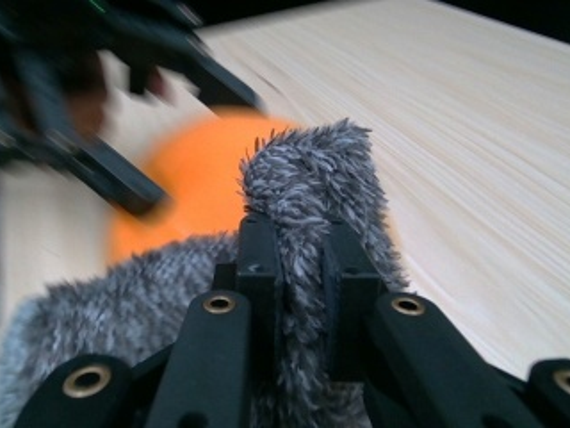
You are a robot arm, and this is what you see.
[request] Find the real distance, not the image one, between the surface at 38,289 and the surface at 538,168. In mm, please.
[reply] 350 millimeters.
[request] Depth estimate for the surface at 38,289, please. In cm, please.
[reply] 21.6 centimeters.
